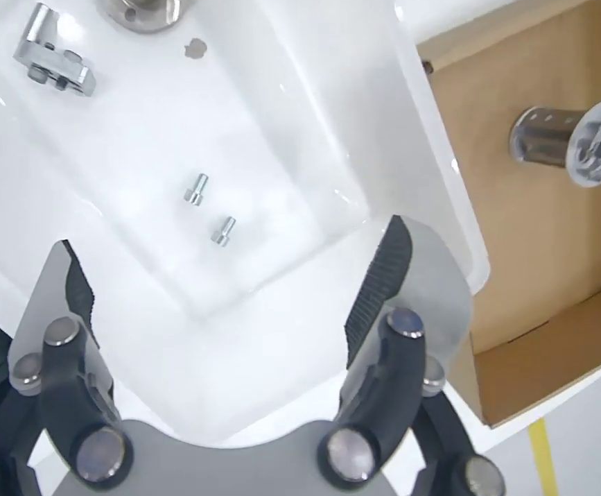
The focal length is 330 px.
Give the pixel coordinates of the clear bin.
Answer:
[335,75]

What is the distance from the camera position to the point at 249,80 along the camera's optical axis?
20.6cm

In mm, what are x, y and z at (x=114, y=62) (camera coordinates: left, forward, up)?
(113, 176, 112)

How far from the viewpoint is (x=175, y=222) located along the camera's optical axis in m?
0.24

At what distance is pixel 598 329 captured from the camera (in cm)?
36.4

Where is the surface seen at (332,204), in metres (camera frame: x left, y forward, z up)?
(-0.024, 0.267, 0.032)

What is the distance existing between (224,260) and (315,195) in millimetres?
87

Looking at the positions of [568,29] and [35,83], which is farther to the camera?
[568,29]

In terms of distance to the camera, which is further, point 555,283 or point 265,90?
point 555,283

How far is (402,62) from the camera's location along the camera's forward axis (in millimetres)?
167

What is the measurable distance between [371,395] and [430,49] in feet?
0.66

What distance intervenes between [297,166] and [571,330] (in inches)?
13.04

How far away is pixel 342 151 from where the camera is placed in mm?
249

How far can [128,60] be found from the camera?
178 millimetres

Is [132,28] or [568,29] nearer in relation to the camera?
[132,28]

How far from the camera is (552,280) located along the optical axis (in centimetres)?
37.9

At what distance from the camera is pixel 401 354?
0.260 feet

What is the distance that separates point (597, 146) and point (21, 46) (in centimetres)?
36.8
